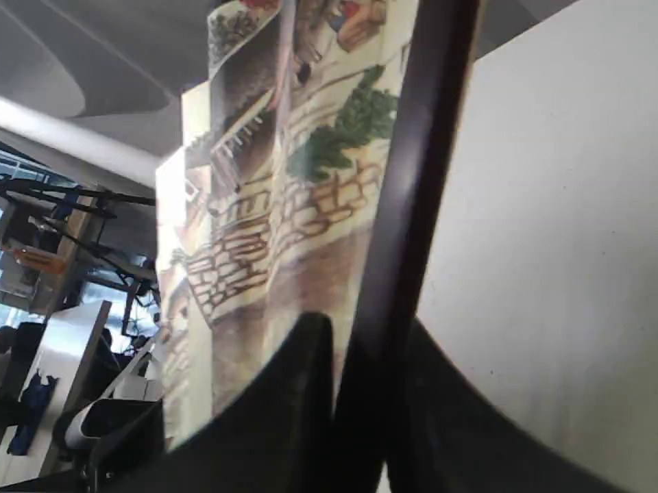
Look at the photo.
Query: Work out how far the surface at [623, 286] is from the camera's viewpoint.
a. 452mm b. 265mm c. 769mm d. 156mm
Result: b. 265mm
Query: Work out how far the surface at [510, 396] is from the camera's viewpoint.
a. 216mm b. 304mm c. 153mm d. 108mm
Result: b. 304mm
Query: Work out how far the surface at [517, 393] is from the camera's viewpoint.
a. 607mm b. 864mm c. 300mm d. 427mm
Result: c. 300mm
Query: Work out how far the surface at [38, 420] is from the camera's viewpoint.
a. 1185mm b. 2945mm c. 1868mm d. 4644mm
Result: c. 1868mm
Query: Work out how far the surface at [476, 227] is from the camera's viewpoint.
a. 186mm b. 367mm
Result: b. 367mm
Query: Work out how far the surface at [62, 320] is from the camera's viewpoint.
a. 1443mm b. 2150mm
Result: b. 2150mm
